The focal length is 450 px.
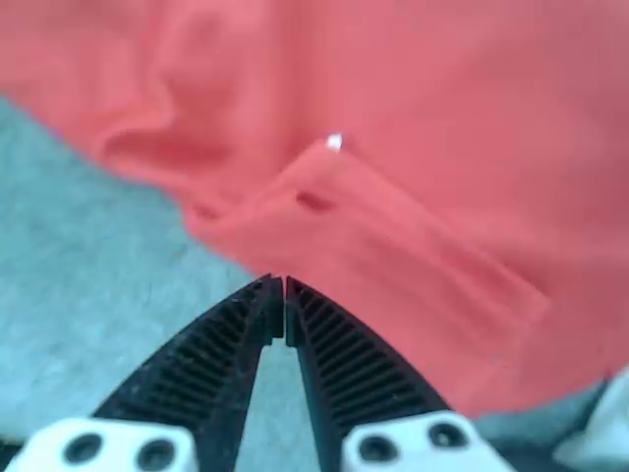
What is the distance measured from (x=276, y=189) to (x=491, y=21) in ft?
0.274

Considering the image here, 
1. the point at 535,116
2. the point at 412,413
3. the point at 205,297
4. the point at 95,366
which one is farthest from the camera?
the point at 95,366

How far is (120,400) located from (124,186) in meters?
0.101

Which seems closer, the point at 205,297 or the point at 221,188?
the point at 221,188

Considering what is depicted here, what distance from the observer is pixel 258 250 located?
165 mm

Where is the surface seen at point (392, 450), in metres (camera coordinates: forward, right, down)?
(0.075, 0.014, 0.037)

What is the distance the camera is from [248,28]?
5.40 inches

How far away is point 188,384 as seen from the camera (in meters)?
0.089

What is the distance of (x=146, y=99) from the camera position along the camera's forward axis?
14.6 centimetres

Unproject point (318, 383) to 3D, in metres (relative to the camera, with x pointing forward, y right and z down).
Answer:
(0.092, 0.002, 0.032)

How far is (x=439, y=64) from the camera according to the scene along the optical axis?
0.140m

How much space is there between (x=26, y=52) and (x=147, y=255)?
8.1 centimetres

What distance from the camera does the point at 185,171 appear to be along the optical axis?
155mm

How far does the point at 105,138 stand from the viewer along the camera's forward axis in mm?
150

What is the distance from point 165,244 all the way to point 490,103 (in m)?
0.128

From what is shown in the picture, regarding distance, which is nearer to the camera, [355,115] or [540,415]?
[355,115]

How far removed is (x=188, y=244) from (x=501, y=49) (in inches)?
5.08

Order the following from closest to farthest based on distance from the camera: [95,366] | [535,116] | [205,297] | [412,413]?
[412,413] < [535,116] < [205,297] < [95,366]

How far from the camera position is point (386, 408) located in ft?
0.279

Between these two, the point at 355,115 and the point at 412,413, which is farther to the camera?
the point at 355,115

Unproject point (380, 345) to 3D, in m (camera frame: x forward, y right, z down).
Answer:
(0.101, 0.016, 0.026)

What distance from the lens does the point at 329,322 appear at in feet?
0.362

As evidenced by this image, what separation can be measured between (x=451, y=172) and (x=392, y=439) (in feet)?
0.331
